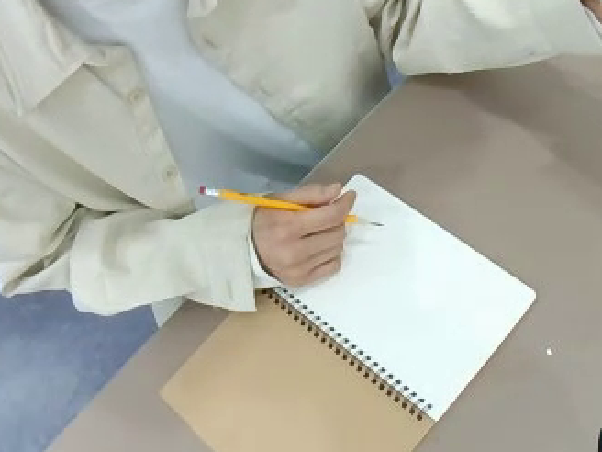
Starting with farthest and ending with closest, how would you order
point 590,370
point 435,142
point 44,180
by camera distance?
point 435,142
point 44,180
point 590,370

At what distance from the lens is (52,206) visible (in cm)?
57.2

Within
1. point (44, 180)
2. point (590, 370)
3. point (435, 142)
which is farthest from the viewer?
point (435, 142)

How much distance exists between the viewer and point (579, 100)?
61.6cm

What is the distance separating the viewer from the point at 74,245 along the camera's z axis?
0.603m

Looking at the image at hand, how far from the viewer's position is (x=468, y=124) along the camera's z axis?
2.074 feet

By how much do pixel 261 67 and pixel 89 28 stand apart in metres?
0.166

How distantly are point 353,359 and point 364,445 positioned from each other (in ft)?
0.245

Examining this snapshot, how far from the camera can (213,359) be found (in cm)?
58.5

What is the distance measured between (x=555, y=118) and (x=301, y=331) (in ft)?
1.047

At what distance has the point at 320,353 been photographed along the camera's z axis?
564 mm

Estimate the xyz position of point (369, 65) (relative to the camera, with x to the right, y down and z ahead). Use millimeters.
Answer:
(70, -169, 680)

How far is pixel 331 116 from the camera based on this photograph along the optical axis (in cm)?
68.2

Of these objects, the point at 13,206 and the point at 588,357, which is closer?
the point at 588,357

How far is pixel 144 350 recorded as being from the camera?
60.8 centimetres

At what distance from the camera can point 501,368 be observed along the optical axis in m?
0.521

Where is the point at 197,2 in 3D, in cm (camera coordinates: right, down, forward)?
(-8.5, -18.0, 51.3)

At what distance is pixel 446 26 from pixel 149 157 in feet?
0.951

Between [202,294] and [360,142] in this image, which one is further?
[360,142]

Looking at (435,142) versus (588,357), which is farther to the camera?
(435,142)

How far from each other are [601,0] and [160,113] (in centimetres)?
37.8

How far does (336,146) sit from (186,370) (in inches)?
11.41

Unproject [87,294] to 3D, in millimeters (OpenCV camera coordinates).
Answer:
(-200, 62, 597)
